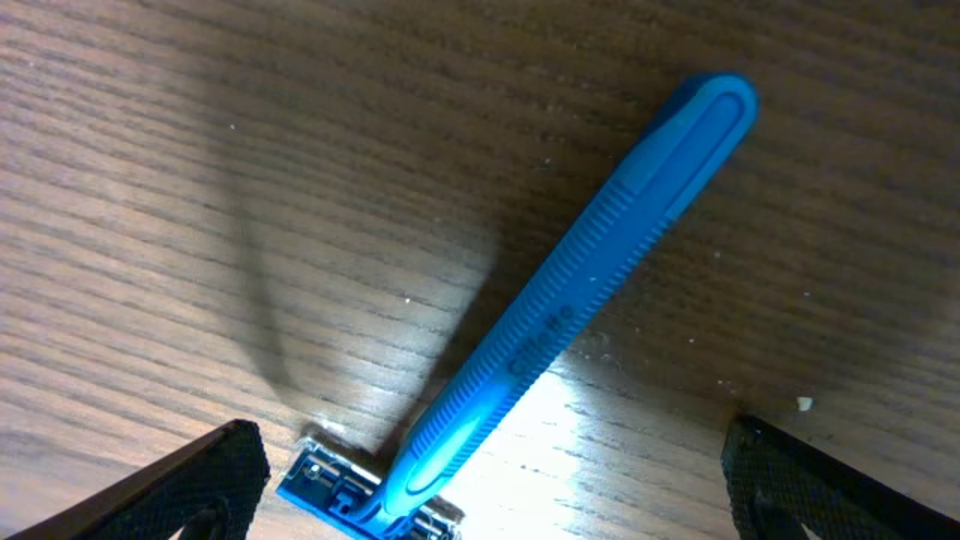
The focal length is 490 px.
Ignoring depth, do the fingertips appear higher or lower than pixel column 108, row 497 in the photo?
higher

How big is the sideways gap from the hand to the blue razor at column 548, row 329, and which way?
0.4in to the right

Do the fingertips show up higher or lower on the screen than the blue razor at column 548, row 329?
lower

